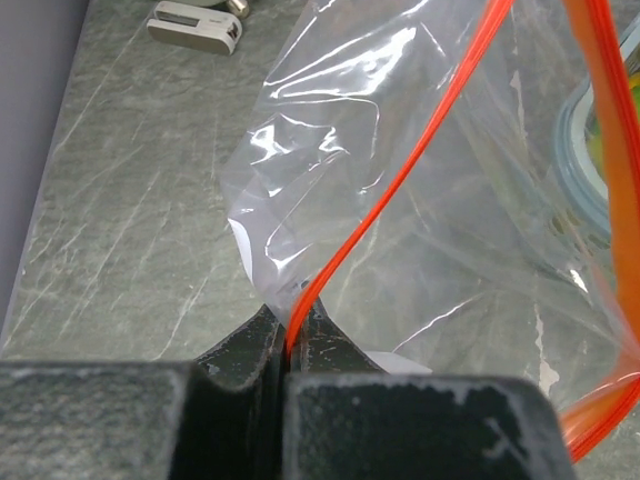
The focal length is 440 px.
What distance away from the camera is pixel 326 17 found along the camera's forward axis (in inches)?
18.11

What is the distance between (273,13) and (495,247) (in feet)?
1.178

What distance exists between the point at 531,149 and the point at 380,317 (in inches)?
8.15

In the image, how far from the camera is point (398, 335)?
38.0cm

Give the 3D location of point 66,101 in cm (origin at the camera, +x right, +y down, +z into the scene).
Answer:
(-29.6, -16.1, 49.9)

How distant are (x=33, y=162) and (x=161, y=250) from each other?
21.0 centimetres

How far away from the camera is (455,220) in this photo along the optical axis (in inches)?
15.61

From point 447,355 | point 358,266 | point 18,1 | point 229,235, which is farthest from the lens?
point 18,1

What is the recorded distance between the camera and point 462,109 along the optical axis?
409 mm

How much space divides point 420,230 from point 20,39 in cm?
48.1

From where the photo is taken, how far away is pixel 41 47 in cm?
50.1

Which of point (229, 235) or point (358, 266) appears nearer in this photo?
point (358, 266)

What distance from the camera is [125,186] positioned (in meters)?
0.457

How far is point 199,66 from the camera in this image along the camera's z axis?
0.490 metres

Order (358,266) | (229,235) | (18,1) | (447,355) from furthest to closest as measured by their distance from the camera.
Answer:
(18,1) > (229,235) > (358,266) > (447,355)

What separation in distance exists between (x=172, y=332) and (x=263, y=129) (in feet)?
0.714

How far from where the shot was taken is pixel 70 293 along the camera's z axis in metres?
0.430

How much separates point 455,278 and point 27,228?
0.464 meters

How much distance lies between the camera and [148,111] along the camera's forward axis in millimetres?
481

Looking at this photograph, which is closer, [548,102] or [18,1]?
[548,102]

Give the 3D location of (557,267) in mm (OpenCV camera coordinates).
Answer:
(204, 23, 373)

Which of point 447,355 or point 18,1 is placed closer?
point 447,355

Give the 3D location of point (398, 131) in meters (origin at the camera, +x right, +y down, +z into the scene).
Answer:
(0.071, -0.098, 0.395)
